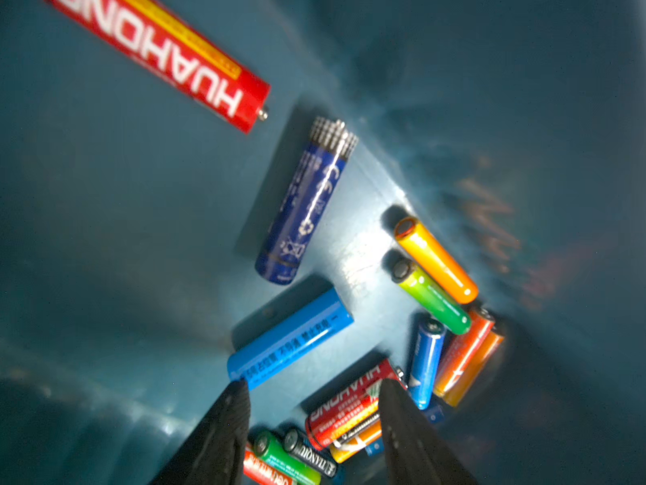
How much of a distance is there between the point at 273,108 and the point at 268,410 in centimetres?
12.0

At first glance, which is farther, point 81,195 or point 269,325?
point 269,325

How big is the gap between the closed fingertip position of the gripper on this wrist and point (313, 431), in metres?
0.04

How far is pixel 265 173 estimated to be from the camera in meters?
0.08

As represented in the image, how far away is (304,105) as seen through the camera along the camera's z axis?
0.257 ft

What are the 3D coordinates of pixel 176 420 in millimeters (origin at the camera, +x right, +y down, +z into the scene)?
(-63, 71, 116)

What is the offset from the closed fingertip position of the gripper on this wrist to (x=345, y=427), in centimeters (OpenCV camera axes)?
(1.1, 2.7, 2.5)

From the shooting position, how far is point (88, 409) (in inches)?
3.81

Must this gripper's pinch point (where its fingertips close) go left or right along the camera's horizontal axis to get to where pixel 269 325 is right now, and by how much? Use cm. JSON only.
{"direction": "left", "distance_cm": 1.9}

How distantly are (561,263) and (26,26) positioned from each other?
0.14 meters

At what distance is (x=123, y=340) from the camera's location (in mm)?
97

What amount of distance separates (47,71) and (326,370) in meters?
0.13

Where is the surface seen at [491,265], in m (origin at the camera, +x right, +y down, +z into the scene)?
(0.063, 0.008, 0.103)

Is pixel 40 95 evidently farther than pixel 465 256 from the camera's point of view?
No

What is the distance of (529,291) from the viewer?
3.77 inches

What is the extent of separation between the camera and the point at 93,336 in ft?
0.31

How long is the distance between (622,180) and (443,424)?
135 millimetres

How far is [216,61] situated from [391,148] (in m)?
0.05

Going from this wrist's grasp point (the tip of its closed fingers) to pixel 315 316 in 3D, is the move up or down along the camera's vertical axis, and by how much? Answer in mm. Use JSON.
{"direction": "up", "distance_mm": 24}

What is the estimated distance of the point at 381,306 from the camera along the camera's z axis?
0.11 meters

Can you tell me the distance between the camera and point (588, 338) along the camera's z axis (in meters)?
0.09

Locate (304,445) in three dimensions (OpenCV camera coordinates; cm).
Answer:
(-0.9, 9.1, 13.1)

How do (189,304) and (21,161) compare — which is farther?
(189,304)

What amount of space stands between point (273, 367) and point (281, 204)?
5.8 cm

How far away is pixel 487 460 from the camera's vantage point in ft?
0.41
